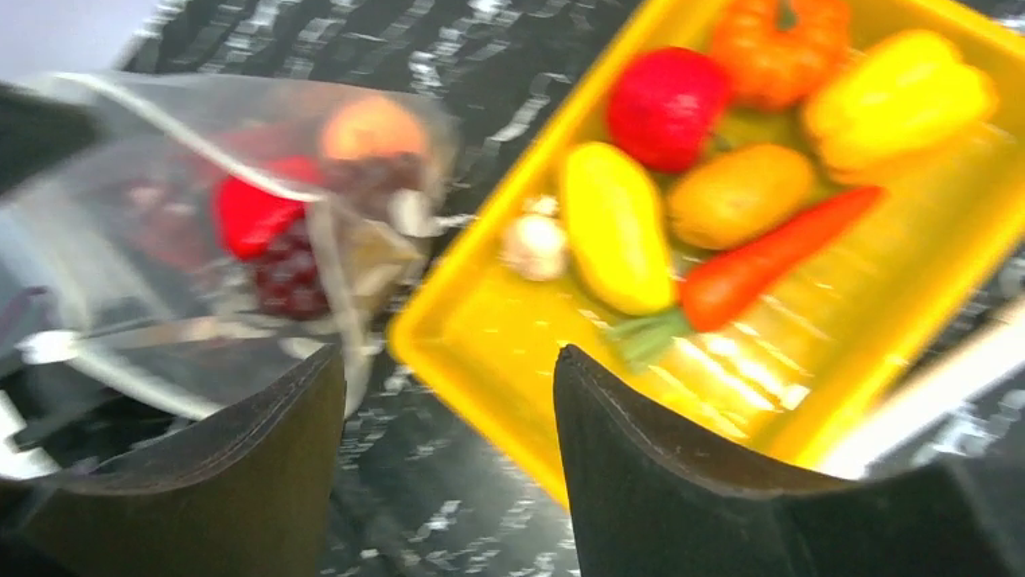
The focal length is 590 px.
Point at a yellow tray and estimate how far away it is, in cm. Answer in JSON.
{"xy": [776, 379], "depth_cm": 38.7}
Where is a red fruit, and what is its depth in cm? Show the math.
Position in the image: (670, 97)
Edge pixels: (636, 158), (694, 52)
Apparent span = √((694 − 636)² + (158 − 52)²) = 121 px
Actual span ≈ 7.1 cm
Depth = focal length × actual span / apparent span = 590 × 7.1 / 121 = 34.6 cm
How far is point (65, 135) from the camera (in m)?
0.229
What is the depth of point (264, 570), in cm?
8.6
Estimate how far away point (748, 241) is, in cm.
37.4
